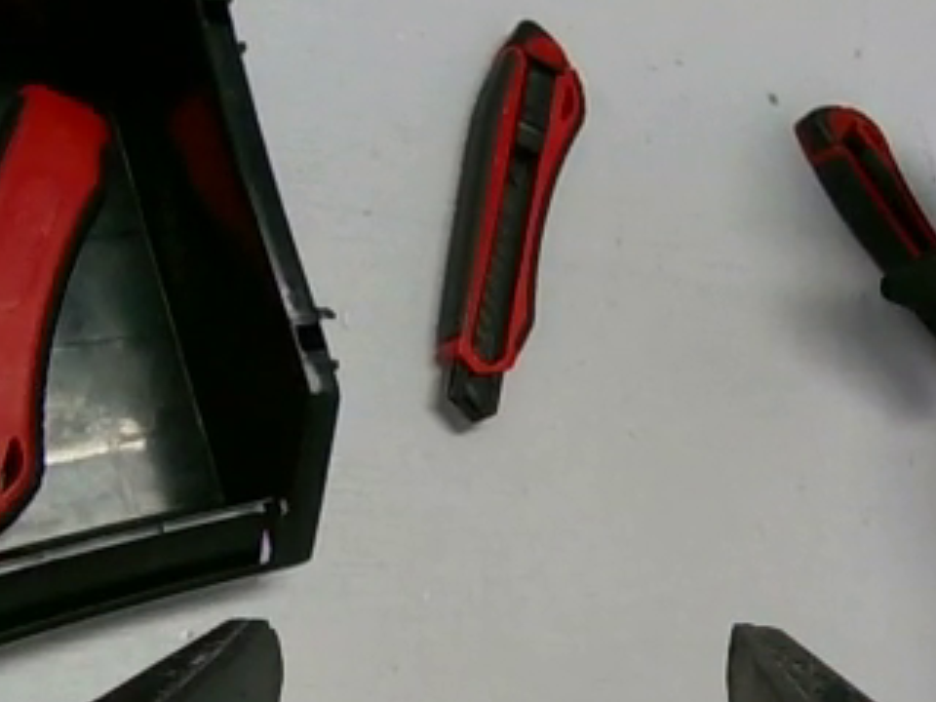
The red-and-black cutter at pixel (533, 103): still ahead of the fingertips after they advance 200 mm in the direction they face? Reply YES or NO.

YES

